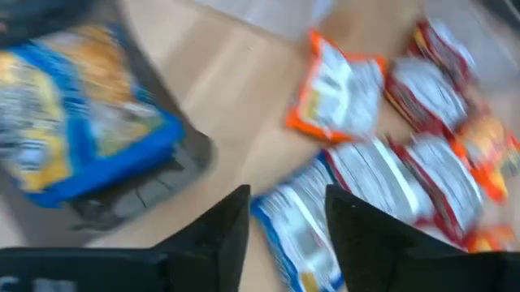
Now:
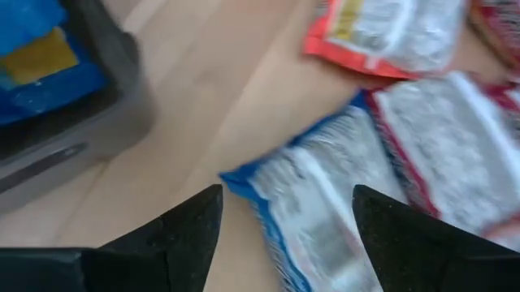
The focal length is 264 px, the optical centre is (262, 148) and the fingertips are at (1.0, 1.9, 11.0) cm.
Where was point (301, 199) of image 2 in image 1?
[289, 216]
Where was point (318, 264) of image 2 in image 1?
[299, 253]
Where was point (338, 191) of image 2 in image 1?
[309, 211]
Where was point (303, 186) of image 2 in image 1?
[289, 209]
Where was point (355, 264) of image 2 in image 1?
[321, 254]
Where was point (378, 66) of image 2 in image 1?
[330, 134]
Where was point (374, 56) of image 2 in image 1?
[328, 129]
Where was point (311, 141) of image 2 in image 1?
[292, 182]
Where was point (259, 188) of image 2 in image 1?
[265, 210]
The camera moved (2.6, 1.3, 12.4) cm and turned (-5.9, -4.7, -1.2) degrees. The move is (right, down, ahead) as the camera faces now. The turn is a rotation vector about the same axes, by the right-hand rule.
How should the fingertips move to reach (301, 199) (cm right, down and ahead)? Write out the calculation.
Same point in image 1: (289, 216)
Lens distortion: small
Without the rotation = (289, 216) rotated by (5.9, 4.7, 1.2) degrees = (309, 189)
Parallax in y = 189 − 199 = -10 px
Pixels from centre = 189 − 148 = 41 px
Depth = (focal length × move down − pixels from centre × move ahead) ÷ parallax = (264 × 1.3 − 41 × 12.4) ÷ (-10) = (343.2 − 508.4) ÷ (-10) = -165.2 ÷ (-10) = 16.5 cm
Right of the camera = (x − centre x) × depth ÷ focal length = (301 − 262) × 16.5 ÷ 264 = 2.4 cm
Down from the camera = (y − centre y) × depth ÷ focal length = (199 − 148) × 16.5 ÷ 264 = 3.2 cm
Offset = (right, down, depth) − fingertips = (2.4, 3.2, 16.5) − (1.0, 1.9, 11.0) = (1.4, 1.3, 5.5) cm
Is that point where the fingertips would close? no
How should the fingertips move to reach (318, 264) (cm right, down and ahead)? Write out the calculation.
Same point in image 1: (299, 253)
Lens distortion: small
Without the rotation = (299, 253) rotated by (5.9, 4.7, 1.2) degrees = (318, 225)
Parallax in y = 225 − 264 = -39 px
Pixels from centre = 225 − 148 = 77 px
Depth = (focal length × move down − pixels from centre × move ahead) ÷ parallax = (264 × 1.3 − 77 × 12.4) ÷ (-39) = (343.2 − 954.8) ÷ (-39) = -611.6 ÷ (-39) = 15.7 cm
Right of the camera = (x − centre x) × depth ÷ focal length = (318 − 262) × 15.7 ÷ 264 = 3.3 cm
Down from the camera = (y − centre y) × depth ÷ focal length = (264 − 148) × 15.7 ÷ 264 = 6.9 cm
Offset = (right, down, depth) − fingertips = (3.3, 6.9, 15.7) − (1.0, 1.9, 11.0) = (2.3, 5.0, 4.7) cm
Is that point where the fingertips would close? no
